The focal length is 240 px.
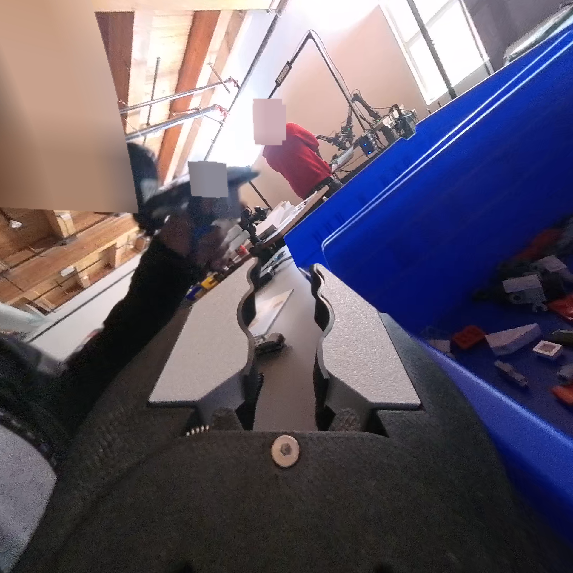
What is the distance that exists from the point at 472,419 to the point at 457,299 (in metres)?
0.147

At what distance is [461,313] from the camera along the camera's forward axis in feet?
0.576

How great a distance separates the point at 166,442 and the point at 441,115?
0.460 m

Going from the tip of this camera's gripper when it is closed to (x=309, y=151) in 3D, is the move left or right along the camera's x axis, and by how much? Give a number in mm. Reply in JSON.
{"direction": "right", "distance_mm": 216}

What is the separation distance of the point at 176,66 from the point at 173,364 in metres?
5.154

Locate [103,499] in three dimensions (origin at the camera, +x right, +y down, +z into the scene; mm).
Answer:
(-33, 39, 44)

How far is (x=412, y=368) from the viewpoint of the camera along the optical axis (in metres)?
0.074

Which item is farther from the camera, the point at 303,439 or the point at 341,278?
the point at 341,278

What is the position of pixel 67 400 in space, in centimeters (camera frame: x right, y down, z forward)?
(-25.8, 13.5, 28.3)

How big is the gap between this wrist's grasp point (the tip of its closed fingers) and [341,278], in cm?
4.8

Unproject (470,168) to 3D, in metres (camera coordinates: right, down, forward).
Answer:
(0.126, -0.081, 0.165)

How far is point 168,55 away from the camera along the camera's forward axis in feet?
11.035

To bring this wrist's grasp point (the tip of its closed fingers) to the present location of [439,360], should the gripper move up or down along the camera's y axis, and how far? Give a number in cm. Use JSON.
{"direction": "down", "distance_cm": 4.7}

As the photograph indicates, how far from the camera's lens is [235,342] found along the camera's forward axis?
0.081 m

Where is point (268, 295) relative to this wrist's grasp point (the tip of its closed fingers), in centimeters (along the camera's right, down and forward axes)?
(-4.0, 3.7, 41.5)

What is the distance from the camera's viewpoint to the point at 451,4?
7.711 feet

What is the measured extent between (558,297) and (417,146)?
0.336 meters

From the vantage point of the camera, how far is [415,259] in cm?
17.4

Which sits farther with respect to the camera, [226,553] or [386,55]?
[386,55]

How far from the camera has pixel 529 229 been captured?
0.177 metres

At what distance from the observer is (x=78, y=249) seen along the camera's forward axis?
497.2cm

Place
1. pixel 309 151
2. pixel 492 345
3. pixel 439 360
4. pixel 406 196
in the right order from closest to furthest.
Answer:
pixel 439 360 → pixel 492 345 → pixel 406 196 → pixel 309 151

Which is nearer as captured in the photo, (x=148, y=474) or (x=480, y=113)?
(x=148, y=474)

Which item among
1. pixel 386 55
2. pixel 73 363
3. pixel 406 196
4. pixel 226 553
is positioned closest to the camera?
pixel 226 553

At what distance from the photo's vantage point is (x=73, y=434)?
0.862ft

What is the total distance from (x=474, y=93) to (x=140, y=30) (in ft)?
12.004

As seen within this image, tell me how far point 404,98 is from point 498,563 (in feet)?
13.533
